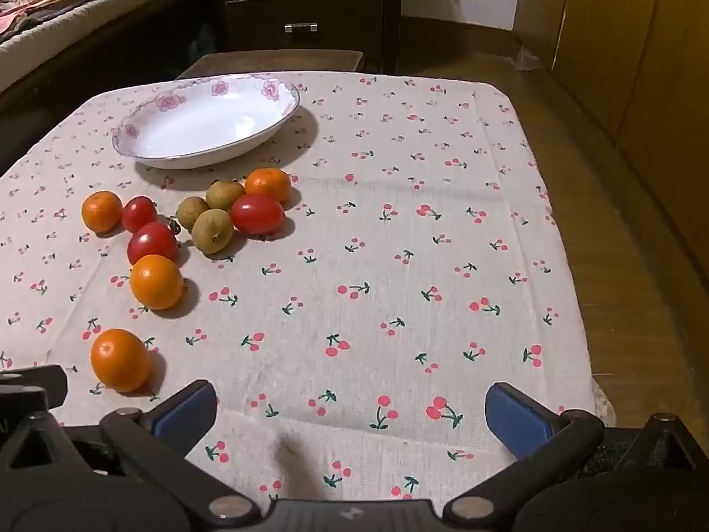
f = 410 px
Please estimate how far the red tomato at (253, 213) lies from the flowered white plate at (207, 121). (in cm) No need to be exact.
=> About 19 cm apart.
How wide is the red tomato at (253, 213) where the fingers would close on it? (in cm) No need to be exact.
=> Looks like 4 cm.
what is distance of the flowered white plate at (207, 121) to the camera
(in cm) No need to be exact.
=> Depth: 39 cm.
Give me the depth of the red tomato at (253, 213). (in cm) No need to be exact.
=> It's 27 cm away.
